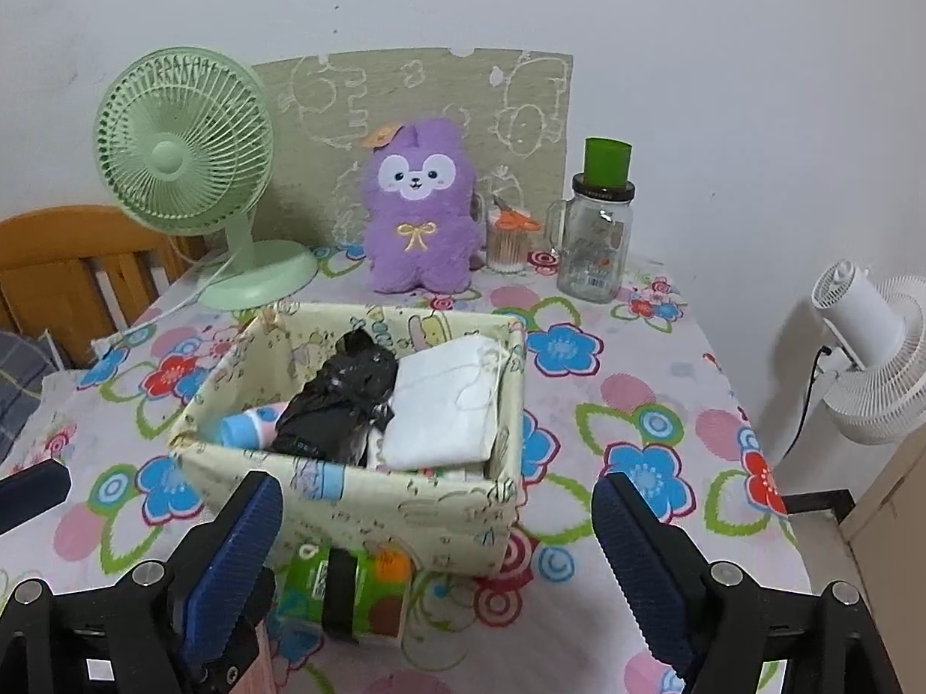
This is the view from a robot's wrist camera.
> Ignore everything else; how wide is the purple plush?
12.2 cm
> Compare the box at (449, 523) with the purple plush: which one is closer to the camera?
the box
